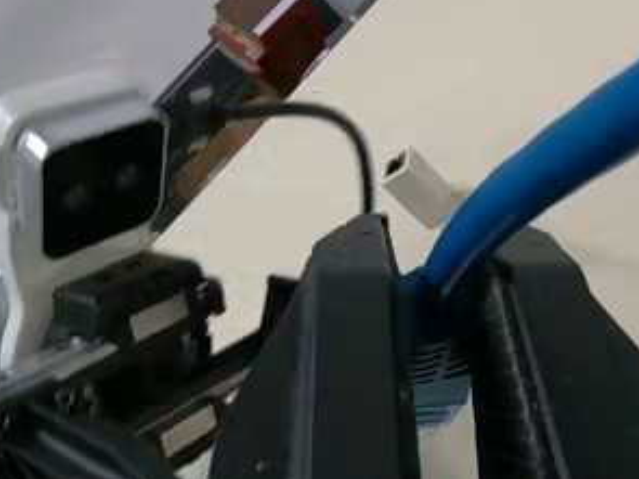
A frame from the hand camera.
<question>Compare the surface at column 9, row 128 with the surface at column 395, row 280: which one is closer to the camera?</question>
<answer>the surface at column 395, row 280</answer>
<question>Quick one: the white coupler at pixel column 416, row 185 or the surface at column 74, row 397, which is farther out from the camera?</question>
<answer>the white coupler at pixel column 416, row 185</answer>
<question>Which is the closer of the two, the surface at column 503, row 334 or the surface at column 198, row 321?</question>
<answer>the surface at column 503, row 334</answer>
